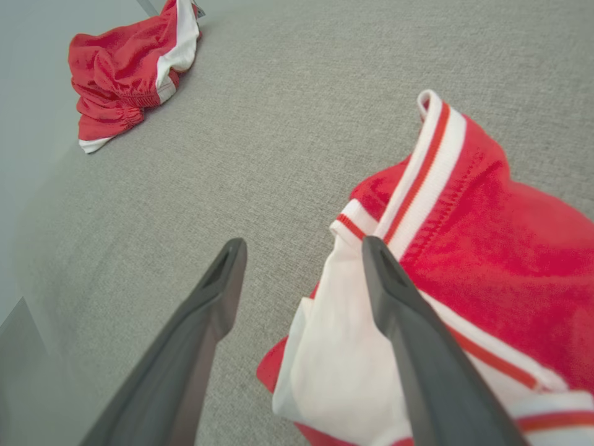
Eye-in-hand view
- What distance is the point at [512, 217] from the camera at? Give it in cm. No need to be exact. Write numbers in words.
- Twelve centimetres
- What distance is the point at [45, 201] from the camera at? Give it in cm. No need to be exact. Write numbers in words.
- Thirty-nine centimetres
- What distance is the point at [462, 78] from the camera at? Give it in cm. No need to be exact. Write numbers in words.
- Nineteen centimetres
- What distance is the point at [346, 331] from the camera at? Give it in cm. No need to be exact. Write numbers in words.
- Eleven centimetres
